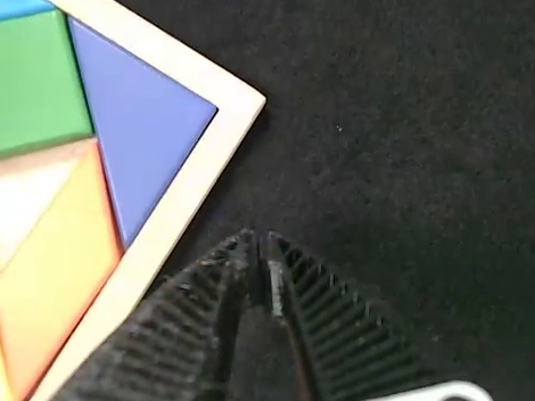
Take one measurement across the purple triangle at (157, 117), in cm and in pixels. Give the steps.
Real size ≈ 3.5 cm
Opposite edges: (95, 133), (213, 104)
Size in pixels = √((213 − 95)² + (133 − 104)²) = 122 px
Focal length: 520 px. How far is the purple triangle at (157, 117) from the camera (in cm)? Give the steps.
Distance = focal length × real size / size in pixels = 520 × 3.5 / 122 = 14.9 cm
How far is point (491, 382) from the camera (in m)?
0.16
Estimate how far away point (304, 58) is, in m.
0.16
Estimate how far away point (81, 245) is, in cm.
15.0
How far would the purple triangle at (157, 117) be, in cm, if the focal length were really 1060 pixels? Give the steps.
Distance = focal length × real size / size in pixels = 1060 × 3.5 / 122 = 30.4 cm
